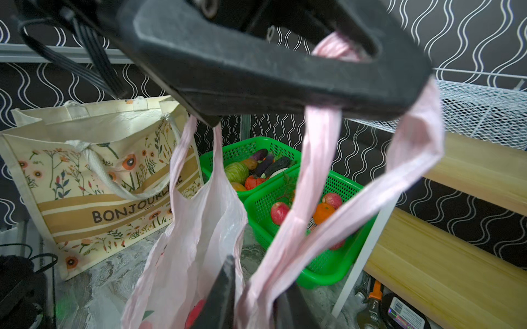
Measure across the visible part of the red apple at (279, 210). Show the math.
Physical span ≈ 5.8 cm
Edges: (273, 222), (283, 203)
Apparent span = √((283 − 273)² + (222 − 203)²) = 21 px
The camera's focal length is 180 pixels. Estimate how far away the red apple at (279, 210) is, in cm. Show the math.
Distance = focal length × physical span ÷ apparent span = 180 × 5.8 ÷ 21 = 49.7 cm
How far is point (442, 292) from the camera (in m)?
0.263
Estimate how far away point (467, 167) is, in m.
0.214
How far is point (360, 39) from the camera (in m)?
0.054
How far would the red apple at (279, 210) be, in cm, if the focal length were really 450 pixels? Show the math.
Distance = focal length × physical span ÷ apparent span = 450 × 5.8 ÷ 21 = 124.3 cm
